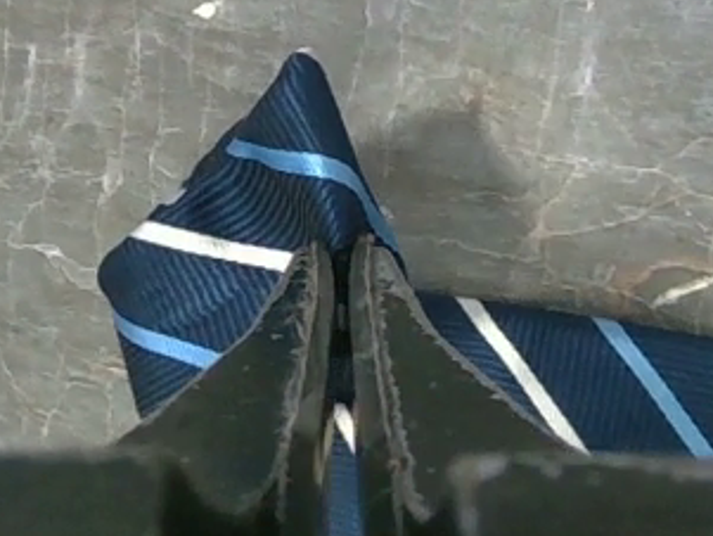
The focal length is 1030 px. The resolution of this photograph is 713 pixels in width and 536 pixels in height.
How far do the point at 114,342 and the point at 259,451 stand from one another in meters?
0.153

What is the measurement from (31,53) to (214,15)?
0.047 metres

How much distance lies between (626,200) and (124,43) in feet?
0.368

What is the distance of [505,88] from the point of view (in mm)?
194

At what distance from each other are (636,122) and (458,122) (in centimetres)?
3.3

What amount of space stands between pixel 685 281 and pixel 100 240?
123mm

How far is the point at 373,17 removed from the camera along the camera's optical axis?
0.202m

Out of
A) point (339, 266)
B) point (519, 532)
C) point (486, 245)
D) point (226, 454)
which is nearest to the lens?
point (519, 532)

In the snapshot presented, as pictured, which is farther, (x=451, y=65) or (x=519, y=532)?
(x=451, y=65)

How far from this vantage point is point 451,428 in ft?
0.279

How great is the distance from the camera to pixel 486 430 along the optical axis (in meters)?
0.086

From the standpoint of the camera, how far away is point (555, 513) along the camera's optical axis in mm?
34

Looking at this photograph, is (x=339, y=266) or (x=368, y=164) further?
(x=368, y=164)

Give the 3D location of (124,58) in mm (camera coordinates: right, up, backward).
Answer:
(-51, 46, -222)

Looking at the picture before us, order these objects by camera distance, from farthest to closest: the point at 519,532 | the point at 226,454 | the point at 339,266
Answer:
the point at 339,266 → the point at 226,454 → the point at 519,532

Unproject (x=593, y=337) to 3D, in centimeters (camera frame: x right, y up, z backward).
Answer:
(4.3, -1.2, -18.7)

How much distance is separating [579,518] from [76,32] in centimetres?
21.3

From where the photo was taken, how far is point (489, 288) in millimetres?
197

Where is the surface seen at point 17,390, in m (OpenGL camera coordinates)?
(-0.077, -0.027, -0.236)

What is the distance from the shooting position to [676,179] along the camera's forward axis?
184mm

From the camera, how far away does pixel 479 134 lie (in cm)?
19.6

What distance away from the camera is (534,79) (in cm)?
19.2
